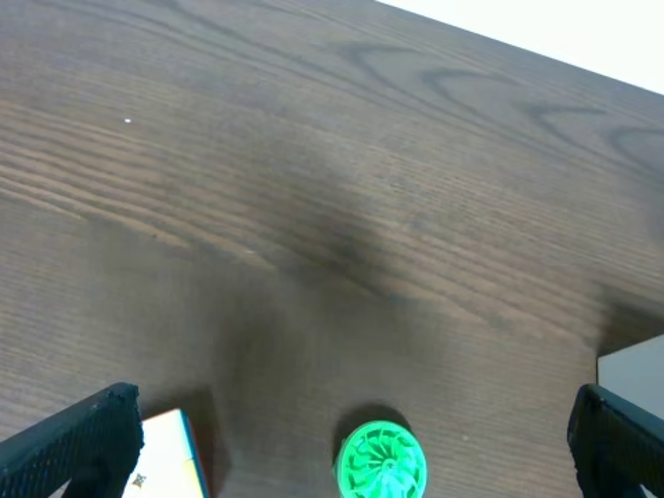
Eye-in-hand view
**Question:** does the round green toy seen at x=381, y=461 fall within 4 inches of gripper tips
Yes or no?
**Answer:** no

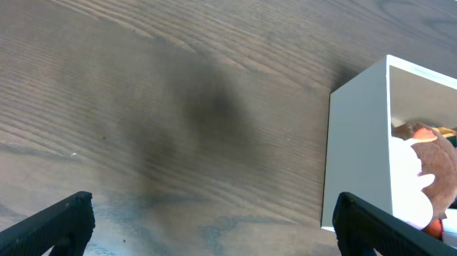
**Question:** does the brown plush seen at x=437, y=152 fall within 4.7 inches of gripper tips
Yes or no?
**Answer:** no

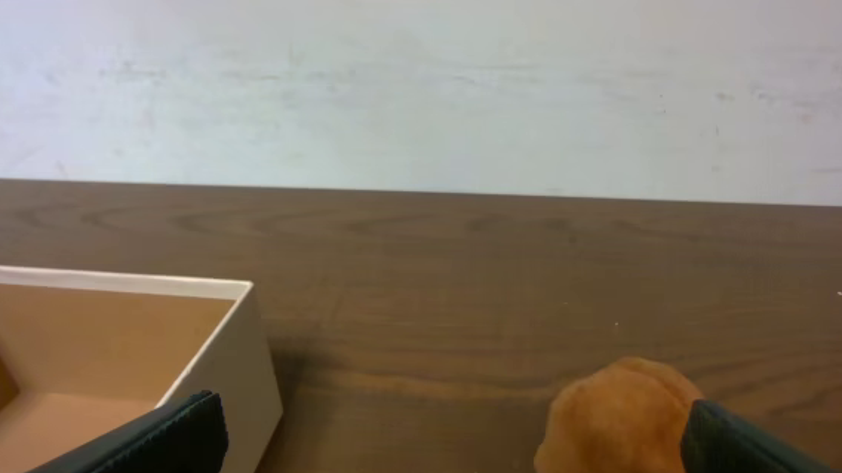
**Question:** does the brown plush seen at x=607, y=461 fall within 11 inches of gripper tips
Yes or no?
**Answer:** yes

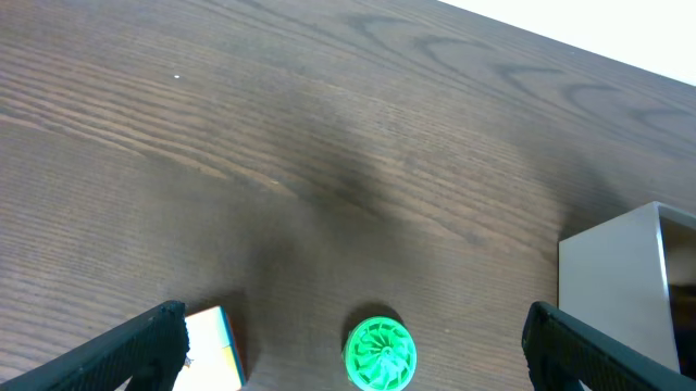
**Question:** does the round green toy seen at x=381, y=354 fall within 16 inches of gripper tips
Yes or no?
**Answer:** yes

